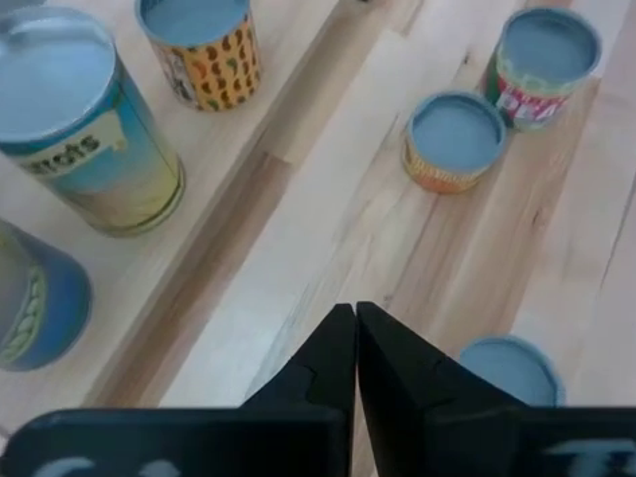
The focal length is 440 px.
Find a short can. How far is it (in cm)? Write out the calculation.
Position in the image: (549, 46)
Opposite edges: (502, 37), (573, 92)
Span in pixels = √((573 − 502)² + (92 − 37)²) = 90 px
True span ≈ 6.0 cm
Depth = focal length × true span / span in pixels = 440 × 6.0 / 90 = 29.3 cm
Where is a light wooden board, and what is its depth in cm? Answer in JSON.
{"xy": [131, 266], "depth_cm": 24.9}
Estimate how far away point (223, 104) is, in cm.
28.0
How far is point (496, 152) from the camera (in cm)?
28.7
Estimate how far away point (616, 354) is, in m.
0.27
